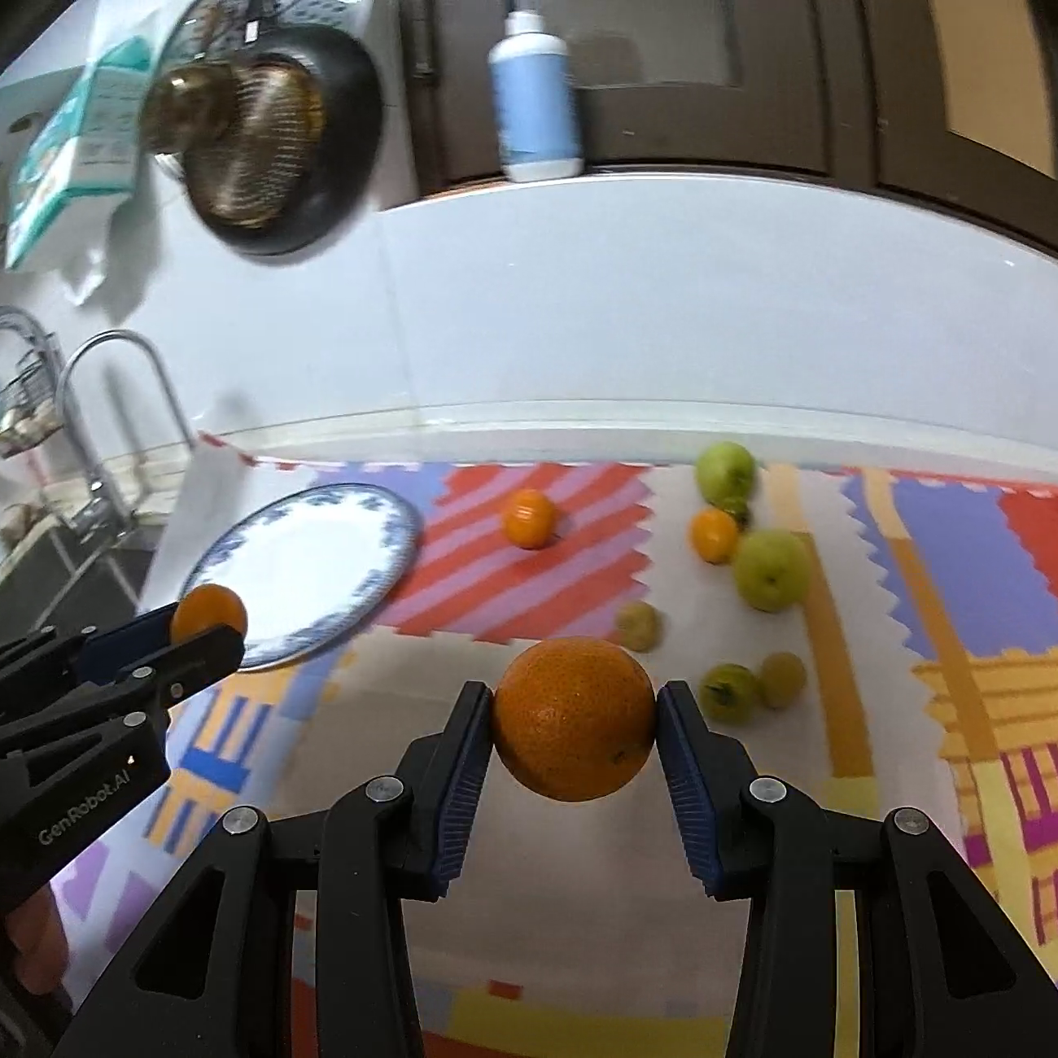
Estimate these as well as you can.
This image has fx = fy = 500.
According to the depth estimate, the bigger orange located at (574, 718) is four inches from the camera.
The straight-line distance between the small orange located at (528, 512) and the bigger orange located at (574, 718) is ten inches.
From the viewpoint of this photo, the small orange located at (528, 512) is thirteen inches away.
